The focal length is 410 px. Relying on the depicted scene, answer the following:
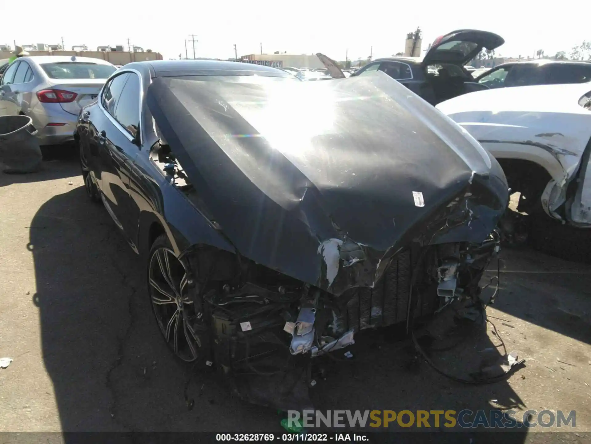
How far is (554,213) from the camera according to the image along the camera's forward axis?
3.57m

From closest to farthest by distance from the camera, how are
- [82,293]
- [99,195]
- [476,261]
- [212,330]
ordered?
[212,330]
[476,261]
[82,293]
[99,195]

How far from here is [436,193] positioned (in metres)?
2.23

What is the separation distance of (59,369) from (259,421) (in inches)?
53.1

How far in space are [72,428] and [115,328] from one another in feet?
2.91

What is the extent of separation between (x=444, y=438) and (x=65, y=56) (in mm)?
8716

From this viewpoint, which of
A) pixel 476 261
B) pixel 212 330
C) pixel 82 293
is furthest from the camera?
pixel 82 293

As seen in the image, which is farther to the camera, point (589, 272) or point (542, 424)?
point (589, 272)

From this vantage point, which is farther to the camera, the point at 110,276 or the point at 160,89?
the point at 110,276

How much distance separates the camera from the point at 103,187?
4.00 metres

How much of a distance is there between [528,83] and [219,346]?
7854mm

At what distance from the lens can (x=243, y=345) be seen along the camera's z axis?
7.04 ft

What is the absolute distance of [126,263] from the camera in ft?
12.9

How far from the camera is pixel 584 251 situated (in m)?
3.98

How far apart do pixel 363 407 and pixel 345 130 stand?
1702mm

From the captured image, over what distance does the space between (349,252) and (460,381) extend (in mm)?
1280

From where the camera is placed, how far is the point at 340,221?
2.03 m

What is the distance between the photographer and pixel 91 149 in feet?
13.9

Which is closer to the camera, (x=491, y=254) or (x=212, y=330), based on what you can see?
(x=212, y=330)

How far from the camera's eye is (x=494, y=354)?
2.82 meters

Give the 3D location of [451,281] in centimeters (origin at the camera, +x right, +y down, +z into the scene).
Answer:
(92, 35, 245)

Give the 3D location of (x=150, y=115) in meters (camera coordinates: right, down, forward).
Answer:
(-1.09, -0.80, 3.12)

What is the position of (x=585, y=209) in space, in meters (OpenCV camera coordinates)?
(2.39, -0.10, 3.41)
